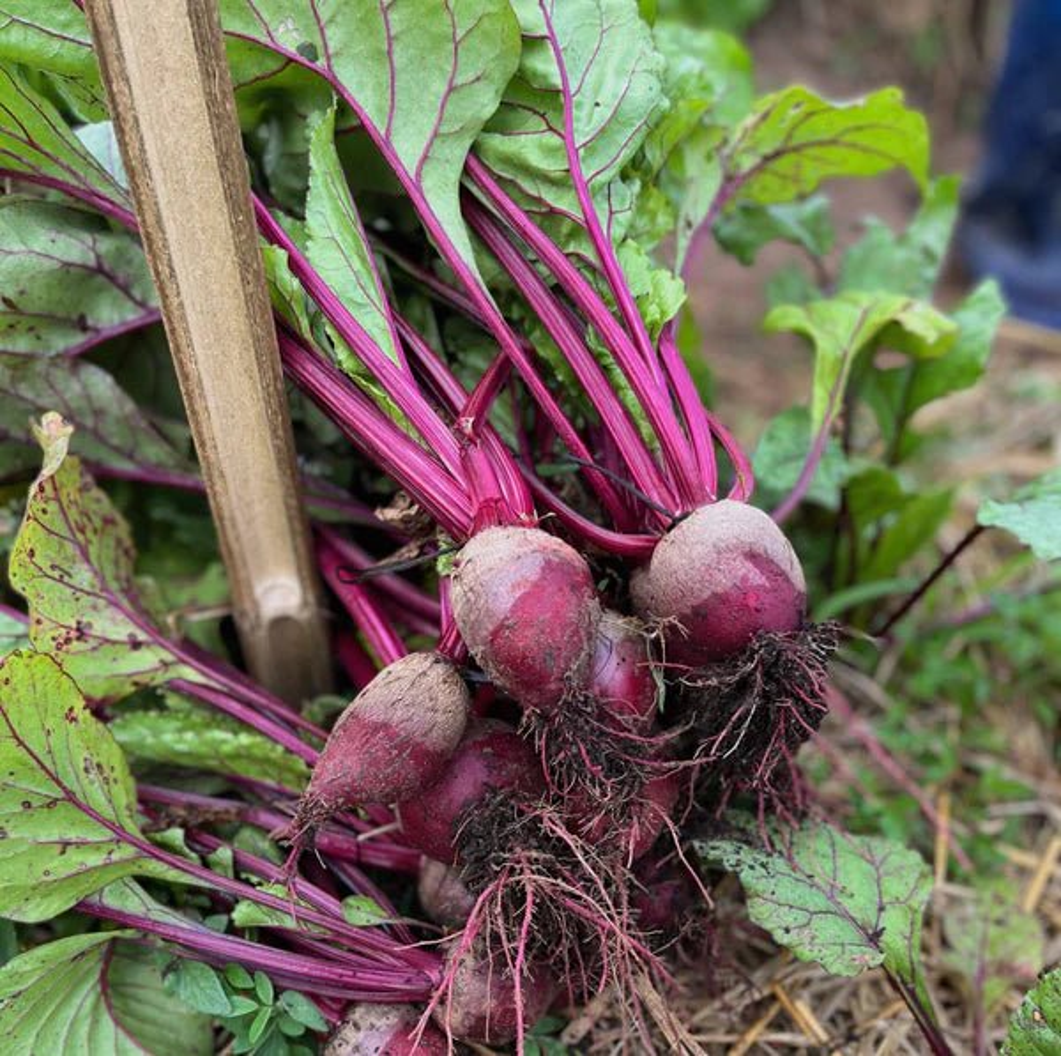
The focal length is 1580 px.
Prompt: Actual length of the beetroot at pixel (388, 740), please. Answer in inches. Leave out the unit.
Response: 3.5

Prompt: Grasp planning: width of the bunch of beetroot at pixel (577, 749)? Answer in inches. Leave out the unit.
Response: 6.9

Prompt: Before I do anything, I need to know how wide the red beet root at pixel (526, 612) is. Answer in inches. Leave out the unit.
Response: 2.1

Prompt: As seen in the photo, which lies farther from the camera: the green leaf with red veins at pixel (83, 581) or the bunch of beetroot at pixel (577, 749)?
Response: green leaf with red veins

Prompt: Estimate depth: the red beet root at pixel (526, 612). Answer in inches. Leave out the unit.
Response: 23.3

